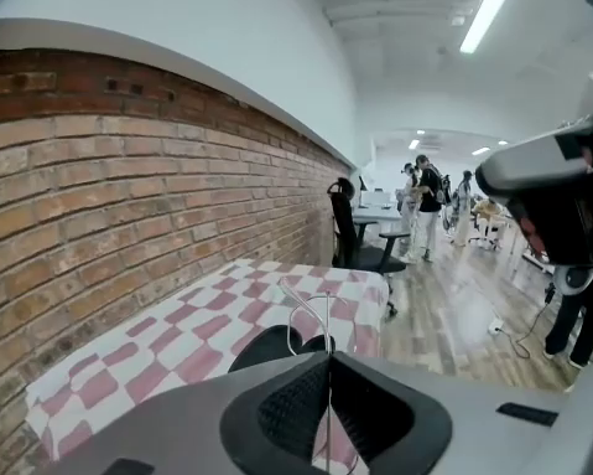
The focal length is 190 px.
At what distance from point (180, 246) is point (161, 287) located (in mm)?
140

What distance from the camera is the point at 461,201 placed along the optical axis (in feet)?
9.002

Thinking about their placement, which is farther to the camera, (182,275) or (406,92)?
(406,92)

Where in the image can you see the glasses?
(308, 314)

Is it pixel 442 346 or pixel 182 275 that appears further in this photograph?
pixel 442 346

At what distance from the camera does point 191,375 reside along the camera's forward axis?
25.7 centimetres

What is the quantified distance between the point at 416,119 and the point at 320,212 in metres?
2.411

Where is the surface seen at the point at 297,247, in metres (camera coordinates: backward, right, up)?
(-1.363, 0.008, -0.071)

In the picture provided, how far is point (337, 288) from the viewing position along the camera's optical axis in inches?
19.90

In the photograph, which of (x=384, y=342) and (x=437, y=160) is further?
(x=437, y=160)

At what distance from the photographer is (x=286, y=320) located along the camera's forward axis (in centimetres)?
39.0

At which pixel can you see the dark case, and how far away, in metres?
(263, 349), 0.279 metres

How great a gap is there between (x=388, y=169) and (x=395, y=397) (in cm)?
667.2

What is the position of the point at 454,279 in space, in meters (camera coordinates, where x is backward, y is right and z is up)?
(-1.710, 1.877, -0.469)

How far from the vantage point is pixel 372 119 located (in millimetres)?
2699

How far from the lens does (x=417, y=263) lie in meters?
2.315

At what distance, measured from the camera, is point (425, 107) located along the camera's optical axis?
2.270m

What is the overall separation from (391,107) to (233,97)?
2.947m

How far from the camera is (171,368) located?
0.268 metres

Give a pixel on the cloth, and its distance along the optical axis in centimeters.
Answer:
(204, 326), 38.5 centimeters
